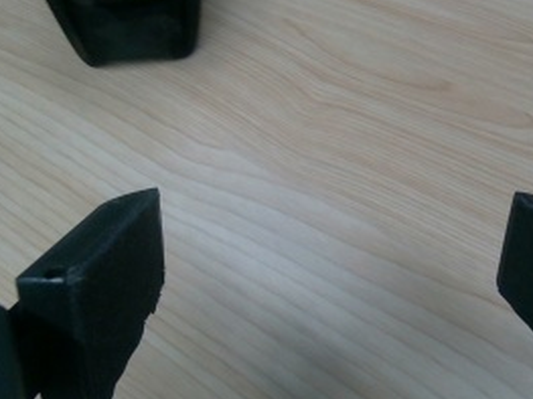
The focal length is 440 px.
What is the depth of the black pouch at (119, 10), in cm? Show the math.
Actual size ≈ 6.5 cm
Endpoints: (51, 10), (199, 10)
Size in the image = 199 - 51 = 148 px
Distance from the camera = focal length · actual size / size in the image = 440 · 6.5 / 148 = 19.3 cm
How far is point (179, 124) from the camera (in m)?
0.200
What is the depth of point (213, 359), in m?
0.140
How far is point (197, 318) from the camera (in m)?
0.147
